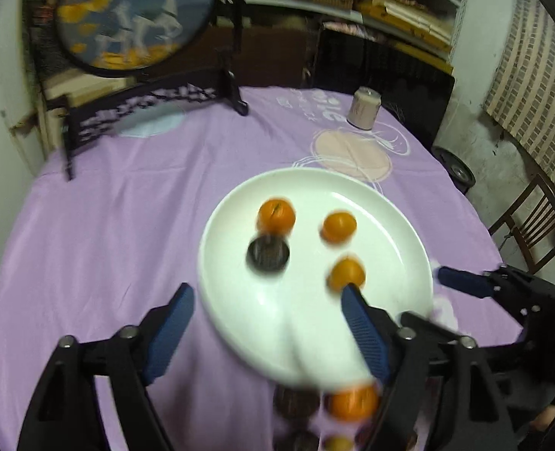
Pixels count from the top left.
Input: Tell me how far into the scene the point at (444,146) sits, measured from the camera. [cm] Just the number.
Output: 130.0
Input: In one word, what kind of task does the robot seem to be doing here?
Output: Sorting
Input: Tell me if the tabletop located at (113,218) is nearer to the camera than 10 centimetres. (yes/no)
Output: no
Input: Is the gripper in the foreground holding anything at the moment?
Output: No, its fingers are open and nothing is held between them.
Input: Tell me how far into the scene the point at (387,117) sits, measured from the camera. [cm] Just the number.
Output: 55.5
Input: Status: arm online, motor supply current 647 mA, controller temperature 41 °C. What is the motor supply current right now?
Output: The motor supply current is 647 mA.
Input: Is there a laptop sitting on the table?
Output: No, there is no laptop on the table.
